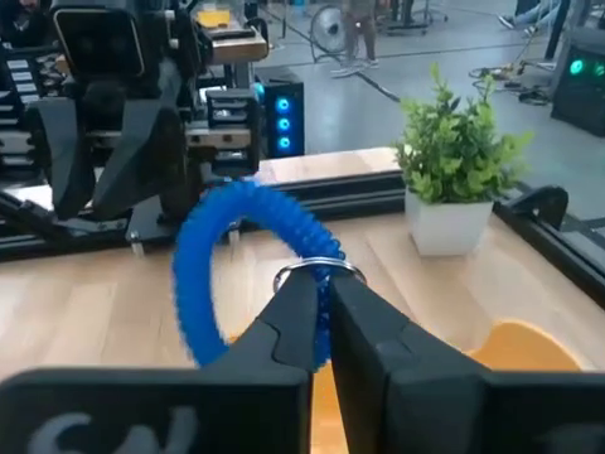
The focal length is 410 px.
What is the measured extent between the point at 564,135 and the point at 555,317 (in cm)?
288.8

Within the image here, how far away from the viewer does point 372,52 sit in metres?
3.99

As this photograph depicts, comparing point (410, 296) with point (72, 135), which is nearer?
point (72, 135)

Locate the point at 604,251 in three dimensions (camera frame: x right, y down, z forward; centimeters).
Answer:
(124.7, 10.2, 174.6)

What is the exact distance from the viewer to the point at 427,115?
14.66 inches

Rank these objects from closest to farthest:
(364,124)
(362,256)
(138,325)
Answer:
(138,325) → (362,256) → (364,124)

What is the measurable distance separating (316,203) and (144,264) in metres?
0.21

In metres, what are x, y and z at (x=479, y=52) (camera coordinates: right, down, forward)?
(1.696, -1.678, 4.004)

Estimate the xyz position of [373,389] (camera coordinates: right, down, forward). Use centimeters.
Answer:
(1.2, 2.7, 6.8)

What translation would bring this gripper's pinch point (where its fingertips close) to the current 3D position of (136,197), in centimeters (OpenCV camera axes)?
(-10.2, -3.6, 12.5)

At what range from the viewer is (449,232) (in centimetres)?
40.5

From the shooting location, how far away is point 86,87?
0.800ft

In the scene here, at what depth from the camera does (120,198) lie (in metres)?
0.22

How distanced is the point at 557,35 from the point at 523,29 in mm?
675

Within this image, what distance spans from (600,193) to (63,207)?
99.16 inches

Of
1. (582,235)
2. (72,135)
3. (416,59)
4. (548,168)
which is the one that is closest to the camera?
(72,135)

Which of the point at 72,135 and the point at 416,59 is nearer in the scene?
the point at 72,135

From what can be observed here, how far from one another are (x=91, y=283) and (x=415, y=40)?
4666 millimetres

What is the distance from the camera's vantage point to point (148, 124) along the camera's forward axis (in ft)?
0.76

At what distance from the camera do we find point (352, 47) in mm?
3948

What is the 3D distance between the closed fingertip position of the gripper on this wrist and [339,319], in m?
0.02

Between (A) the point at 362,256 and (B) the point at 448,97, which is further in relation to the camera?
(A) the point at 362,256

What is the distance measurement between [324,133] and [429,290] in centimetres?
250.3

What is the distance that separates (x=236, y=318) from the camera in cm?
36.4

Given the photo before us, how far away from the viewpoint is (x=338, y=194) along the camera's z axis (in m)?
0.53

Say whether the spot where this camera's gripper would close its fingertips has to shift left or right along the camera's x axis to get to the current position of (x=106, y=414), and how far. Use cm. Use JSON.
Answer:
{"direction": "left", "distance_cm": 2.1}

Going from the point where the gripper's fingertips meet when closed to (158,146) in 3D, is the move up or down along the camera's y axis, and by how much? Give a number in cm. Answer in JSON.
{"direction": "up", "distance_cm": 6.7}
